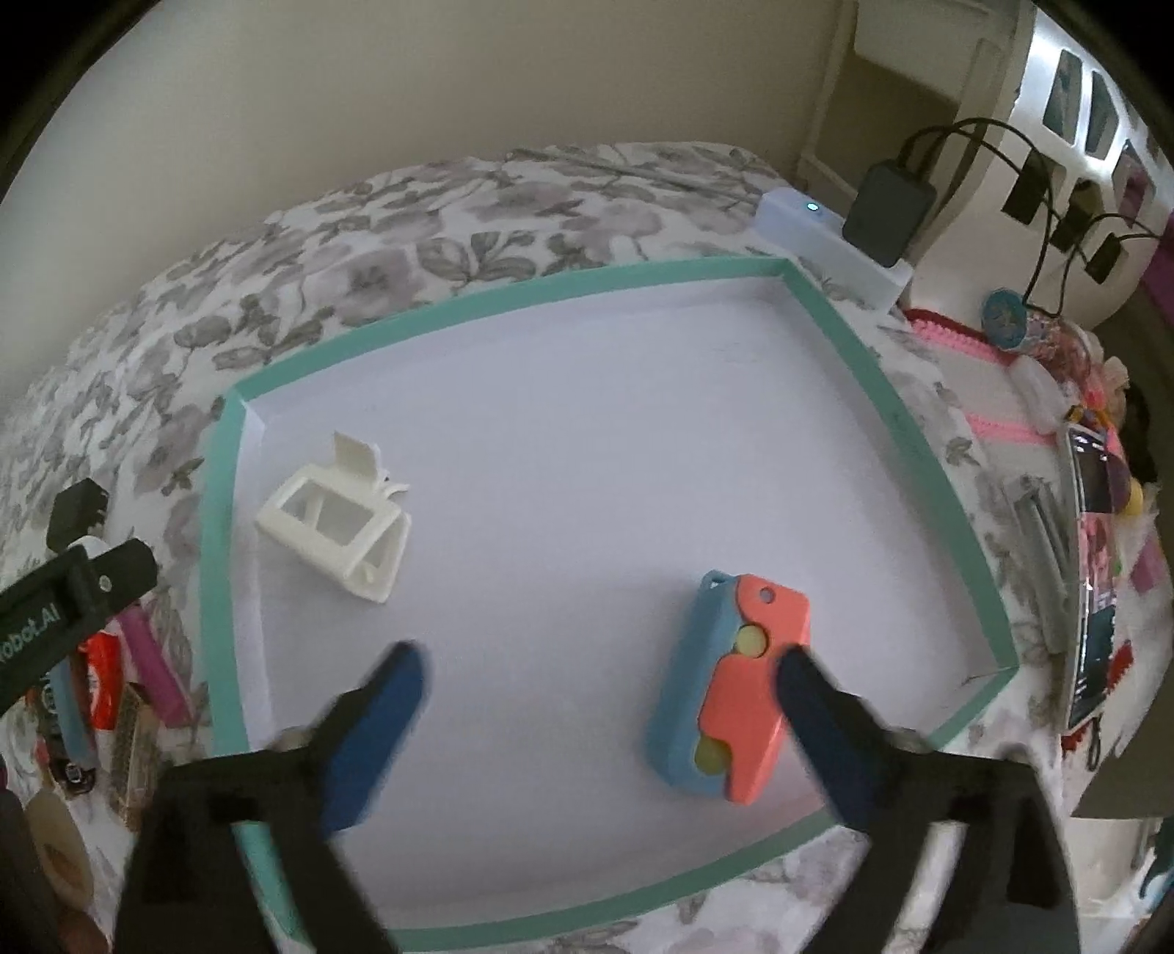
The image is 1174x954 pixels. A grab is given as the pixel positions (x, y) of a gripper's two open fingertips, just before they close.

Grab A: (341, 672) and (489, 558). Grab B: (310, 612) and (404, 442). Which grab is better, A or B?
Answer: B

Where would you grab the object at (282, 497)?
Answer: [[287, 581], [413, 470]]

